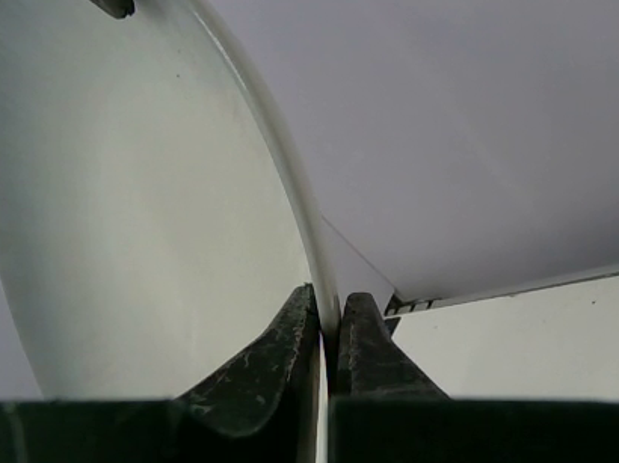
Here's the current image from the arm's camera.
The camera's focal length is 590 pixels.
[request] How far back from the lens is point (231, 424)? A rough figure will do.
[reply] about 3 inches
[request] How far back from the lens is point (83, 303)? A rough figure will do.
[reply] about 10 inches
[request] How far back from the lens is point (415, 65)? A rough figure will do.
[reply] about 19 inches
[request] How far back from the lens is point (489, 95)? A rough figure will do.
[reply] about 19 inches
